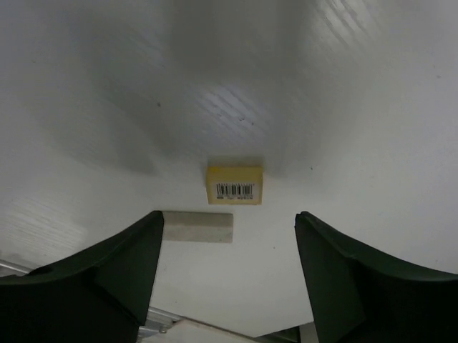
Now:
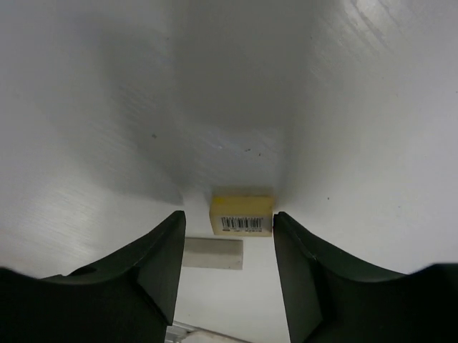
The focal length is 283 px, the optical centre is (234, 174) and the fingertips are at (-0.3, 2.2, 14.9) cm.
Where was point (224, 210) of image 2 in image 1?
[218, 177]
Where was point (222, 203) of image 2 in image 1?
[216, 171]
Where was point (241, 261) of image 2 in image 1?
[232, 233]
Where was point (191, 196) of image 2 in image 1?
[186, 166]
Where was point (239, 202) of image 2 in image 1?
[232, 171]
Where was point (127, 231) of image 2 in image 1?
[110, 205]
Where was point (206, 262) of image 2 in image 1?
[197, 235]
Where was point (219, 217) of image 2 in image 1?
[214, 184]
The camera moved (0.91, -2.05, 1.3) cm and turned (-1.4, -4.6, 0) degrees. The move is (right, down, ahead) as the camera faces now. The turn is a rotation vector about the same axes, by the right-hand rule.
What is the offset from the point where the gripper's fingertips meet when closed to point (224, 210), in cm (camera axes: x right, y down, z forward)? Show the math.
Same point in image 1: (218, 177)
Lens distortion: small
With the camera's turn undone = (218, 177) rotated by (1.4, 4.6, 0) degrees = (241, 170)
Parallax in y = 170 − 210 = -40 px
Pixels from centre = 170 − 174 = -4 px
Depth = (focal length × move down − pixels from centre × move ahead) / parallax = (283 × (-2.05) − (-4) × 1.3) / (-40) = (-580.15 − (-5.2)) / (-40) = -574.95 / (-40) = 14.4 cm
Right of the camera = (x − centre x) × depth / focal length = (224 − 234) × 14.4 / 283 = -0.5 cm
Down from the camera = (y − centre y) × depth / focal length = (210 − 174) × 14.4 / 283 = 1.8 cm
From the fingertips = (right, down, depth) − fingertips = (-0.5, 1.8, 14.4) − (-0.3, 2.2, 14.9) = (-0.2, -0.4, -0.5) cm
Between the fingers? yes
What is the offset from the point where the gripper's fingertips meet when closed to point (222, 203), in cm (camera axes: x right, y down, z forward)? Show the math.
Same point in image 1: (216, 171)
Lens distortion: small
With the camera's turn undone = (216, 171) rotated by (1.4, 4.6, 0) degrees = (239, 164)
Parallax in y = 164 − 203 = -39 px
Pixels from centre = 164 − 174 = -10 px
Depth = (focal length × move down − pixels from centre × move ahead) / parallax = (283 × (-2.05) − (-10) × 1.3) / (-39) = (-580.15 − (-13)) / (-39) = -567.15 / (-39) = 14.5 cm
Right of the camera = (x − centre x) × depth / focal length = (222 − 234) × 14.5 / 283 = -0.6 cm
Down from the camera = (y − centre y) × depth / focal length = (203 − 174) × 14.5 / 283 = 1.5 cm
From the fingertips = (right, down, depth) − fingertips = (-0.6, 1.5, 14.5) − (-0.3, 2.2, 14.9) = (-0.3, -0.7, -0.4) cm
Between the fingers? yes
